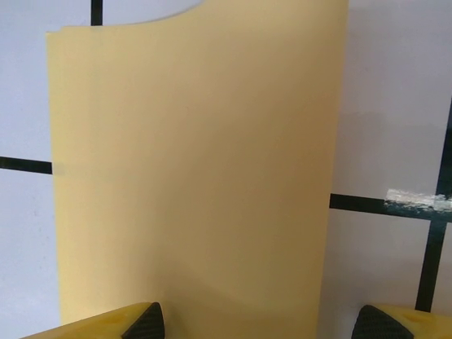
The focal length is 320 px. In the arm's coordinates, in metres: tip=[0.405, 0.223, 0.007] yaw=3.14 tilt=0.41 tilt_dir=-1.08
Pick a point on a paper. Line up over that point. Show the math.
Paper: at (192, 163)
Where the gripper would land: (265, 317)
Gap right in the picture ≈ -0.018 m
Gap up in the picture ≈ 0.045 m
Picture right, in the arm's axes = (cos(yaw), sin(yaw)) = (cos(3.14), sin(3.14)) = (-1.000, 0.002)
Picture up, in the arm's axes = (-sin(yaw), cos(yaw)) = (-0.002, -1.000)
Move = gap right × picture right + gap up × picture up = -0.018 × (-1.000, 0.002) + 0.045 × (-0.002, -1.000) = (0.018, -0.045) m
New position = tip + move = (0.405, 0.223) + (0.018, -0.045) = (0.423, 0.178) m
Length of the move = √(0.018² + (-0.045)²) = 0.048 m
Lined up already (within 0.02 m)? 0.048 ≥ 0.02, so no
